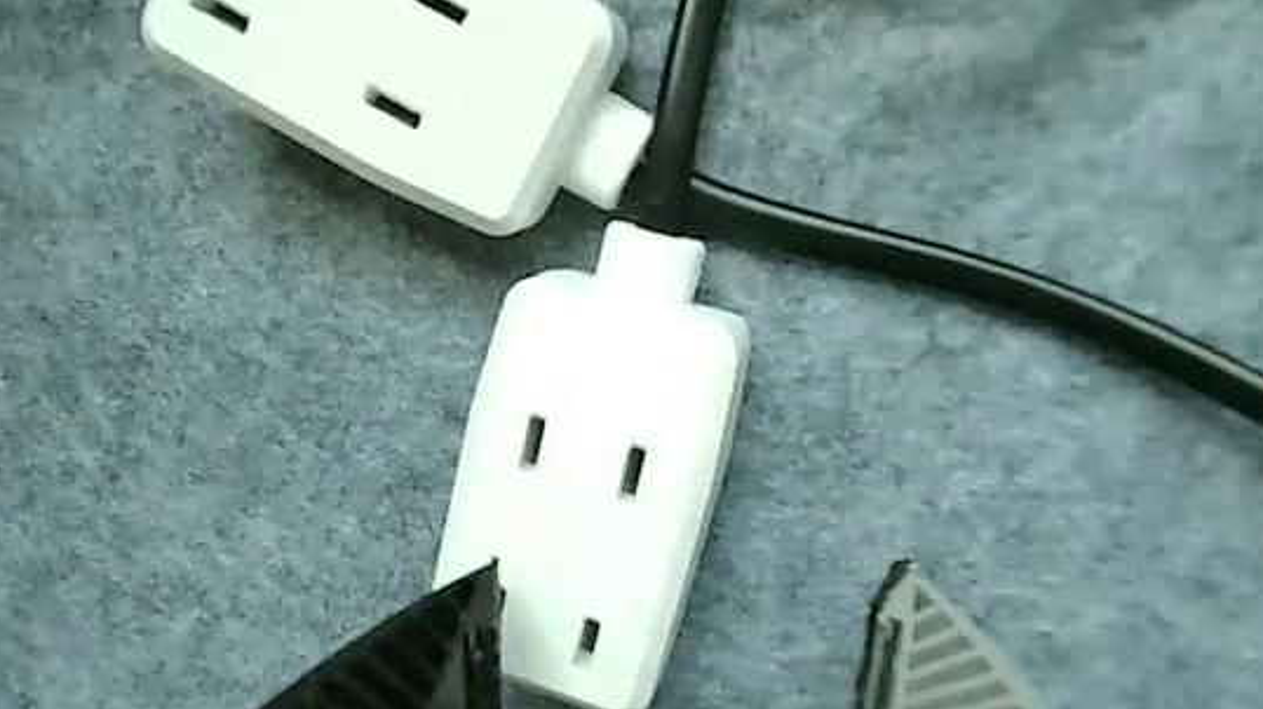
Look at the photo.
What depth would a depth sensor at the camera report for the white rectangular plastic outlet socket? About 13.1 centimetres.
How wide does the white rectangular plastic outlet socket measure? It's about 3.3 centimetres across.
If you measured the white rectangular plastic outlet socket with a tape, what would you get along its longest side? Around 6.0 centimetres long.
